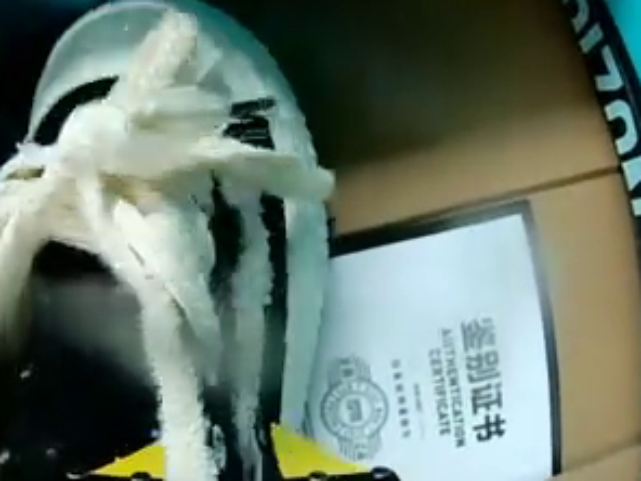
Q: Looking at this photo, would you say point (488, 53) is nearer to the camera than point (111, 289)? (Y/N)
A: N
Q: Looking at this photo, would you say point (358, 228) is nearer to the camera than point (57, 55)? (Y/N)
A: N
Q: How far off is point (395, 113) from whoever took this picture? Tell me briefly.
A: By my estimate, point (395, 113) is 16.7 centimeters from the camera.
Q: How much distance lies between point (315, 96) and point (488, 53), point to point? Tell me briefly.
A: The estimated distance from point (488, 53) to point (315, 96) is 7.2 centimeters.
